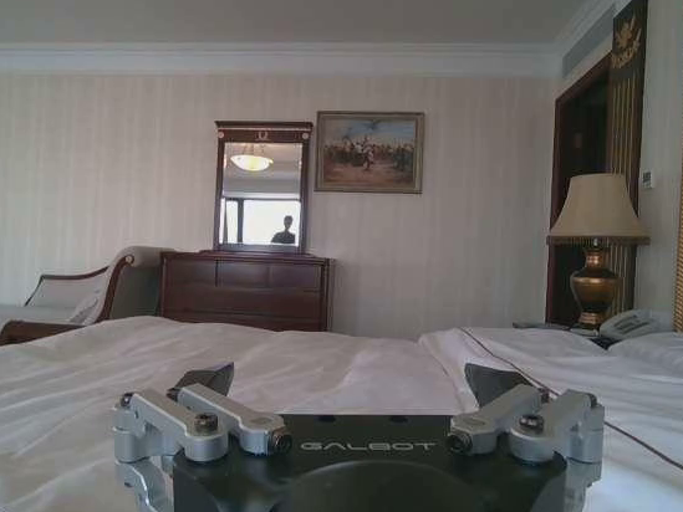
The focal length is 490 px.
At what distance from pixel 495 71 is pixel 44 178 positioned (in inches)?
142.33

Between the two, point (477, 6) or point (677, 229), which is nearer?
point (677, 229)

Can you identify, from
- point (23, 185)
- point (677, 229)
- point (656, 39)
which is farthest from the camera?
point (23, 185)

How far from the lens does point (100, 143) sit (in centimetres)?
381.7

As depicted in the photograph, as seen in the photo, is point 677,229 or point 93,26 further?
point 93,26

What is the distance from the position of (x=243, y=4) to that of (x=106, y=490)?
3.22m

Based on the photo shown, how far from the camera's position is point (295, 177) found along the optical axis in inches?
145.07

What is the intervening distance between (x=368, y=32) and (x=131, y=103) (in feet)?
6.31

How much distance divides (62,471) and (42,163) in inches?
157.87

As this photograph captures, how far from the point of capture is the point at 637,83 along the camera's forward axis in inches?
96.14

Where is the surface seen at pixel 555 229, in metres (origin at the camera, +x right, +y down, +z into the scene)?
(1.031, -0.129, 2.372)

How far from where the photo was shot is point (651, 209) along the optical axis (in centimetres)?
228.0

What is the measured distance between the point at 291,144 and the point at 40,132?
6.772 feet

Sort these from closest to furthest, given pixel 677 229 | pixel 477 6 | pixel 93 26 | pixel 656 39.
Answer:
pixel 677 229
pixel 656 39
pixel 477 6
pixel 93 26

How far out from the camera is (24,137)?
3.85m

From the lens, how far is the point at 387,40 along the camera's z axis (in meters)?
3.58

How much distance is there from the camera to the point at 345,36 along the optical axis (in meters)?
3.53

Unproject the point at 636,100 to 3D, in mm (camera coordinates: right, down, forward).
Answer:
(1462, -775, 2446)

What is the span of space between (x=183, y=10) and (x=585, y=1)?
2.54 metres

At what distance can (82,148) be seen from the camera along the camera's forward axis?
12.549 ft

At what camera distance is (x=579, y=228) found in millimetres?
2238

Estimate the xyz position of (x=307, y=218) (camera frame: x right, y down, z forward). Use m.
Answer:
(-0.254, -0.286, 3.699)
